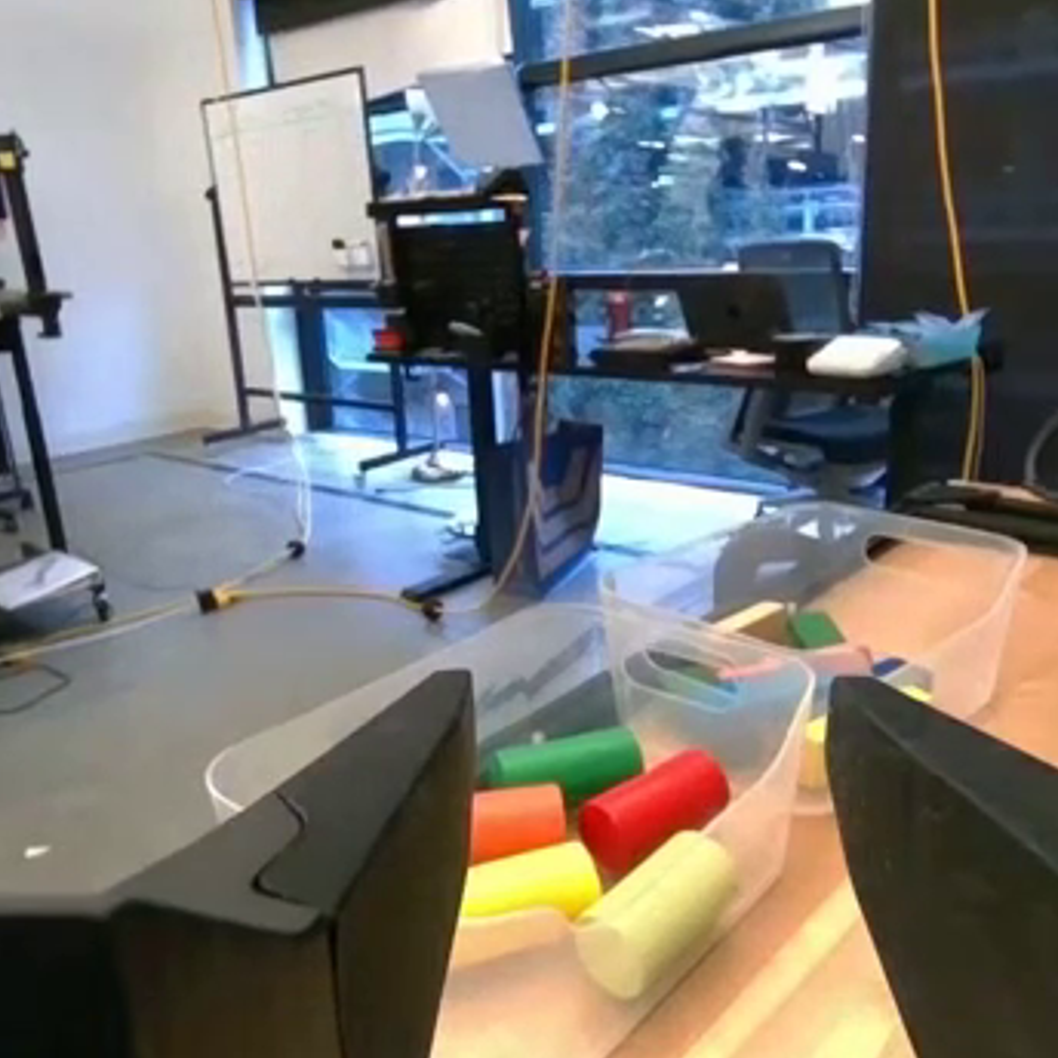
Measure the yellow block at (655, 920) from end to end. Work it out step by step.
True size ~ 6.5 cm
Opposite edges: (591, 976), (731, 856)
Size in the image = sqrt((731 - 591)**2 + (976 - 856)**2) = 184 px
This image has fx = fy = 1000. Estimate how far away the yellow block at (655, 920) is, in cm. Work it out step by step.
Distance from the camera = focal length * true size / size in the image = 1000 * 6.5 / 184 = 35.3 cm
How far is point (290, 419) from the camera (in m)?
5.016
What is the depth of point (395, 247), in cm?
258.4
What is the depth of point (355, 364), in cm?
469.0
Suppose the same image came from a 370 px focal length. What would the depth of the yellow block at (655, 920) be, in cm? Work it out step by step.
Distance from the camera = focal length * true size / size in the image = 370 * 6.5 / 184 = 13.1 cm
